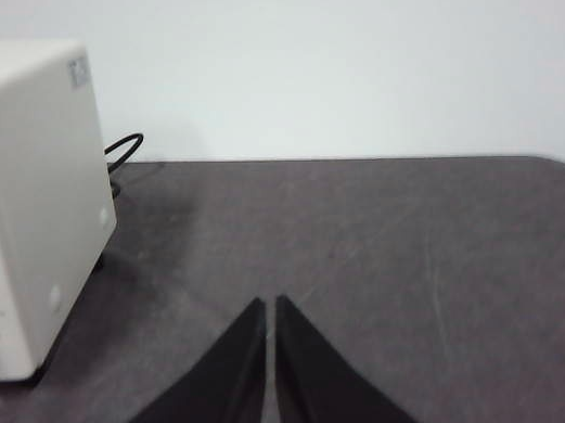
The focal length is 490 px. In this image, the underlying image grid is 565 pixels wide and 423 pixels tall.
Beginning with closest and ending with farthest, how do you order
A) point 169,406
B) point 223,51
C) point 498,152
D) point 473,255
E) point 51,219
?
1. point 169,406
2. point 51,219
3. point 473,255
4. point 223,51
5. point 498,152

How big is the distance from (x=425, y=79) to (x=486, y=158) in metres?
0.159

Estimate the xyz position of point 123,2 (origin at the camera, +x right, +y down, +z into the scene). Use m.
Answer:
(-0.208, -0.273, 0.628)

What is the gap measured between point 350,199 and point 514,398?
321mm

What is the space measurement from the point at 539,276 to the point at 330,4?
1.366 ft

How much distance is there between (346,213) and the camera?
0.576m

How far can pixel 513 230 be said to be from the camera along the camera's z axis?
537 mm

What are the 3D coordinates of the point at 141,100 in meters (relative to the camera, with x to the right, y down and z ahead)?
(-0.201, -0.159, 0.687)

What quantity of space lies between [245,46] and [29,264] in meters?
0.461

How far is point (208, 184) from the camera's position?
650mm

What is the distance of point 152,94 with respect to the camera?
684 millimetres

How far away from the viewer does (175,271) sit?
18.14 inches

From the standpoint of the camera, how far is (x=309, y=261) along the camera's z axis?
0.479 metres

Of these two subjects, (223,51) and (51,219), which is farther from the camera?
(223,51)

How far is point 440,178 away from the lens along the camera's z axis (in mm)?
673

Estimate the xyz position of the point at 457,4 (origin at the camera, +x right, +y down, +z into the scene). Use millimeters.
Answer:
(231, -274, 649)

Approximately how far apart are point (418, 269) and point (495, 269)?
0.071 meters

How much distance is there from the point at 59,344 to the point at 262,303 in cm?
31.1

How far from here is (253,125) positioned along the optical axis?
2.335 ft

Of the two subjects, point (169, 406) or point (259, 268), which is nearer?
point (169, 406)

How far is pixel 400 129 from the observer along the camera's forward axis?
725mm

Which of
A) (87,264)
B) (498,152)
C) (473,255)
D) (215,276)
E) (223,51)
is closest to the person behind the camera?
(87,264)

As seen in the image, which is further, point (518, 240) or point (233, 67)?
point (233, 67)
